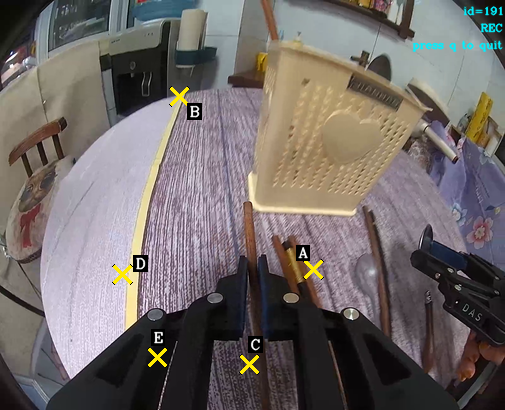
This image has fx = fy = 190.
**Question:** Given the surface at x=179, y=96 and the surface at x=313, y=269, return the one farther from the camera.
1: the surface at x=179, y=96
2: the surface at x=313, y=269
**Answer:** 1

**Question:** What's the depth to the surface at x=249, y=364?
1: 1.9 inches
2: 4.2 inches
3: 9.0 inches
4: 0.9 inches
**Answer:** 2

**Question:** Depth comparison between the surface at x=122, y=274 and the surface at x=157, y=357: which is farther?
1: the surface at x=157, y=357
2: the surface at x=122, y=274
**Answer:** 2

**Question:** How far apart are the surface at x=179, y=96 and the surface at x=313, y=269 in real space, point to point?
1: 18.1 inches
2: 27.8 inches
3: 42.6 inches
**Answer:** 1

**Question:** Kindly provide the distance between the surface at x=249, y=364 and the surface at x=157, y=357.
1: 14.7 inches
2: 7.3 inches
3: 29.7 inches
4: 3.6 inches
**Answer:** 4

